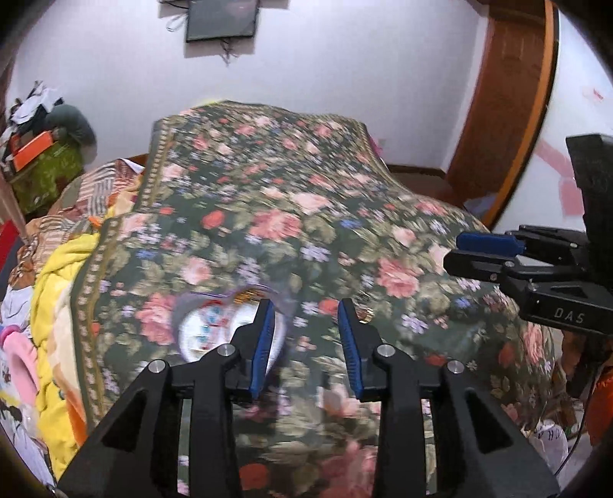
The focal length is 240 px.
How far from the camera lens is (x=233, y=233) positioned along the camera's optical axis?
0.856 ft

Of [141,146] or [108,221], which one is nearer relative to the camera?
[108,221]

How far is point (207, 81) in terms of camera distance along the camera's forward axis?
3.428 feet

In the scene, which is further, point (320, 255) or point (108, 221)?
point (108, 221)

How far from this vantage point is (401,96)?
1433mm

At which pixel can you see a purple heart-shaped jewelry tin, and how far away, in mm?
(215,326), 179 mm

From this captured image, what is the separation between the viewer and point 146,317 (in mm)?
183

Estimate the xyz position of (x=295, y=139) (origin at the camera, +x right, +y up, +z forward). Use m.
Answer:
(-0.036, 0.325, 0.660)

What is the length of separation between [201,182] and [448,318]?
0.525 metres

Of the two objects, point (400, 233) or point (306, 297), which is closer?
point (306, 297)

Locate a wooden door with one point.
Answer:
[506,115]

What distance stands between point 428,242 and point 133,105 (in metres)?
1.639

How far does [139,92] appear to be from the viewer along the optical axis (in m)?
0.909

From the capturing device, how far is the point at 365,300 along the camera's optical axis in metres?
0.245

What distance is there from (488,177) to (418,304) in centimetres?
196.7

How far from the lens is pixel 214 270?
24.0cm

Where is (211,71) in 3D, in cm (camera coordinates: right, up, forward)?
(-56.4, 102.9, 100.8)

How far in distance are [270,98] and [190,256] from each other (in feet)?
4.550

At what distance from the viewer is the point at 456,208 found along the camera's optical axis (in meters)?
0.384
